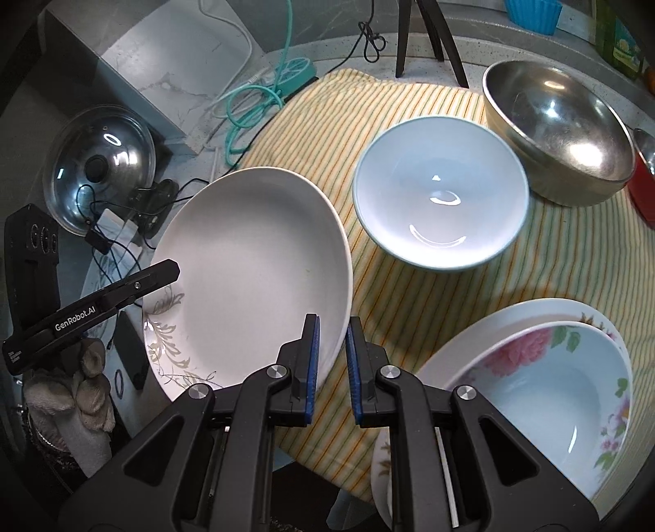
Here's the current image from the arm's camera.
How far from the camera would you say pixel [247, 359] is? 6.0in
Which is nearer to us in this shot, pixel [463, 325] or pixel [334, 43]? Pixel [463, 325]
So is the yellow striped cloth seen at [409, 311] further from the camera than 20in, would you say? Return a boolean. False
